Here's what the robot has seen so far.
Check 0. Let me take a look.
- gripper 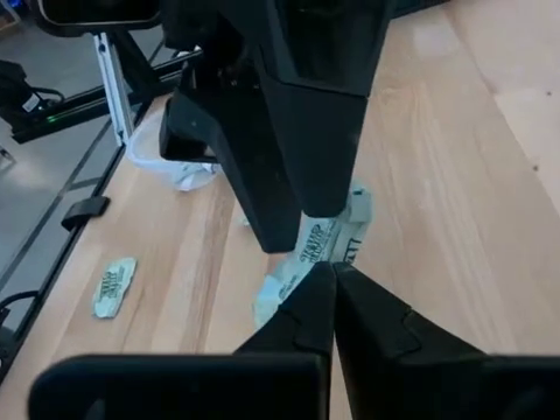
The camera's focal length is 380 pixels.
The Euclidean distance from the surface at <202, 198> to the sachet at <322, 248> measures 26.3 cm.
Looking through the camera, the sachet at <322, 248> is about 12.1 cm away.
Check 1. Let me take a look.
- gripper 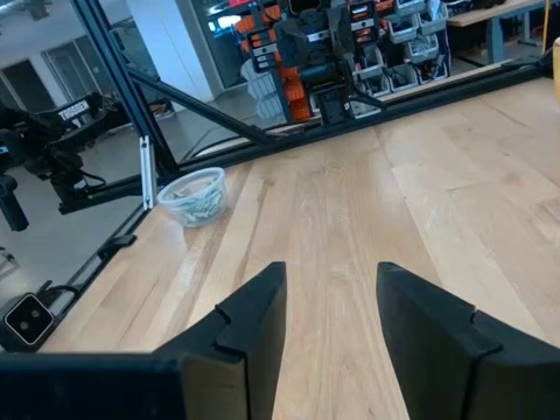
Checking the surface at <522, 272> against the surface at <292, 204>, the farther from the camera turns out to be the surface at <292, 204>.
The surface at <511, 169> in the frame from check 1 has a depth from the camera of 41.0 cm.
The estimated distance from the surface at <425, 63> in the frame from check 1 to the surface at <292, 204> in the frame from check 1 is 193.6 cm.
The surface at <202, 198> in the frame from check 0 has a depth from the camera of 36.8 cm.
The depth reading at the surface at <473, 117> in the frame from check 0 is 30.3 cm.
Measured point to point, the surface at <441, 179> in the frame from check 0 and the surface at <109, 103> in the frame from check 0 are 44.0 cm apart.
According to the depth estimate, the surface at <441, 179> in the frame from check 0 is 27.4 cm from the camera.
